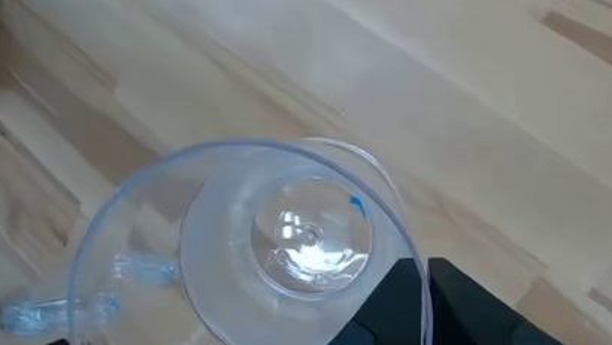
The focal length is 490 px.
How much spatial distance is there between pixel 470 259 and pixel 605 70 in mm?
109

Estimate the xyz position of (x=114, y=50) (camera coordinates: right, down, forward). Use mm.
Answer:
(-134, -87, 374)

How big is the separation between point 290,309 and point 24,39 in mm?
413

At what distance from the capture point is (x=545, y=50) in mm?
214

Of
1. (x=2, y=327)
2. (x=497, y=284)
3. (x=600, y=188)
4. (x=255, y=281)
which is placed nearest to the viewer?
(x=255, y=281)

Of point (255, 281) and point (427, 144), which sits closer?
point (255, 281)

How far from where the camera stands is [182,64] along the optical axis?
0.339 m

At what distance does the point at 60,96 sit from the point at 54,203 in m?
0.086

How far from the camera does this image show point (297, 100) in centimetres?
29.0

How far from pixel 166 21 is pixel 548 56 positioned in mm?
248

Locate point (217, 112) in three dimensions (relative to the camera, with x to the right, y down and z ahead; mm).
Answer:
(-55, -38, 324)

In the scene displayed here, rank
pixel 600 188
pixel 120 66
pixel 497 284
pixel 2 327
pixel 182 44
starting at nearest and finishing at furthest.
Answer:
pixel 600 188 < pixel 497 284 < pixel 182 44 < pixel 120 66 < pixel 2 327

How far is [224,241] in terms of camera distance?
0.106 meters

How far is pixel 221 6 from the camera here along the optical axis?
319 millimetres

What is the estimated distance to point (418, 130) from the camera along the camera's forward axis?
0.820 feet

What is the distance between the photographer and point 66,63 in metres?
0.403

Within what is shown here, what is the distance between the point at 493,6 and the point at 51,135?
0.348 m

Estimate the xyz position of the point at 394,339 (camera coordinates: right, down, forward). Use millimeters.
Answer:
(12, 23, 65)

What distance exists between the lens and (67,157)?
16.05 inches

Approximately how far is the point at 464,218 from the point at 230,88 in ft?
0.551

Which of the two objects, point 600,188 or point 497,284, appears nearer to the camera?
point 600,188

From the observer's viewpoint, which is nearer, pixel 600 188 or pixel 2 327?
pixel 600 188

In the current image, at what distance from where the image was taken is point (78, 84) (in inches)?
15.56
